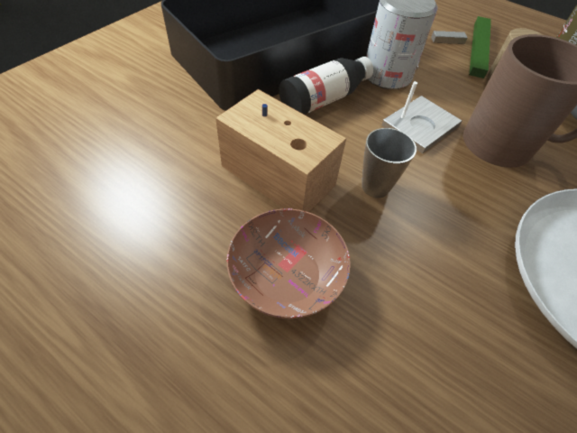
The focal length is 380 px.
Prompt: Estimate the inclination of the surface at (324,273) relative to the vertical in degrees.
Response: 58°.

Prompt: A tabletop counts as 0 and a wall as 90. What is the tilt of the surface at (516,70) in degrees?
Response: 90°.

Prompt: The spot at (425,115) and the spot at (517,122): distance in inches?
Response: 4.6 in.

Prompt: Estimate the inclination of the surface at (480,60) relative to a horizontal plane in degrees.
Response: 0°.

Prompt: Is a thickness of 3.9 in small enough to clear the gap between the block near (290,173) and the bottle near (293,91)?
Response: No.

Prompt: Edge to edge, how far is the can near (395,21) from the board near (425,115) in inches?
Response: 1.3 in.

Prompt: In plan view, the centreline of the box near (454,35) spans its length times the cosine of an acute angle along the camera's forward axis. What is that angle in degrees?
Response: 85°.

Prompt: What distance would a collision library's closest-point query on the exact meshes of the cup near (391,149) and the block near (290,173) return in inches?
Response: 0.8 in.

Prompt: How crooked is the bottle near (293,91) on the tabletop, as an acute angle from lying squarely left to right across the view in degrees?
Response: 36°.

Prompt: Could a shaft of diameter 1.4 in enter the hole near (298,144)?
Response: No.

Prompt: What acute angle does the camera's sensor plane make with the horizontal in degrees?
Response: 36°.

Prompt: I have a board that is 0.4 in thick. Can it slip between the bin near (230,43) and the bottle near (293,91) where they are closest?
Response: Yes.

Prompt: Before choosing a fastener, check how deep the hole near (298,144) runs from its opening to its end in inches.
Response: 0.5 in.

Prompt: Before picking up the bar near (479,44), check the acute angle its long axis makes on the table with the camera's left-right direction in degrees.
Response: 71°.

